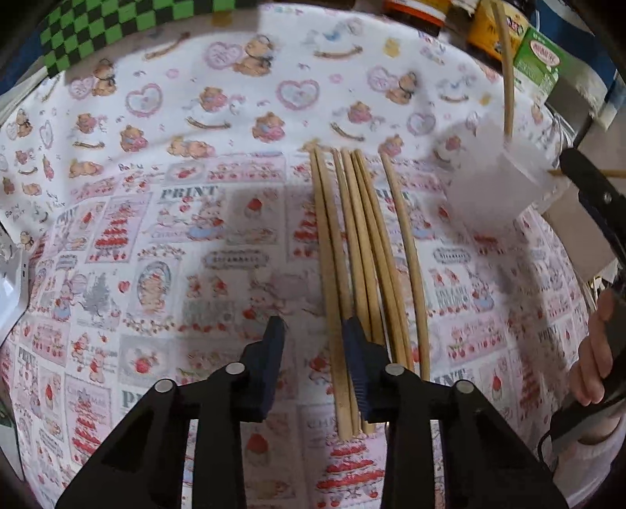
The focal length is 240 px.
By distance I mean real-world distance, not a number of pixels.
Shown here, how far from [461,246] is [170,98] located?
28.4cm

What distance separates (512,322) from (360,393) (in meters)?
0.184

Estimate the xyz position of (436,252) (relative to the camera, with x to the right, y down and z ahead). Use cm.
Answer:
(10.4, -0.7, 18.1)

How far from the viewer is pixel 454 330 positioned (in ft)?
0.483

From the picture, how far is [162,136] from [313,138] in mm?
145

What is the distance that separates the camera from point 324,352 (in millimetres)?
132

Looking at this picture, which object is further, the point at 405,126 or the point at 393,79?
the point at 405,126

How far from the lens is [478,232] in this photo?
0.200 meters

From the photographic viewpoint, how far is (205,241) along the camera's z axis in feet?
0.520

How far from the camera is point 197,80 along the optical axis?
132 millimetres

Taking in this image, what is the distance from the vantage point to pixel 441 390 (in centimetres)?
6.6

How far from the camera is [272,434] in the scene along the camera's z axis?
0.104m

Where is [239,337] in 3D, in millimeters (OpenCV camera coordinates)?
(-42, 44, 130)

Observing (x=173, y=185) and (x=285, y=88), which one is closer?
(x=285, y=88)

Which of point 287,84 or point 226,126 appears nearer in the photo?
point 287,84

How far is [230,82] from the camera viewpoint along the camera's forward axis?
5.67 inches

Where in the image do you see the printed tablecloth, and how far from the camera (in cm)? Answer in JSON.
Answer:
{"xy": [156, 234], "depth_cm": 15.6}

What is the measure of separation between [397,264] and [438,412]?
0.121m
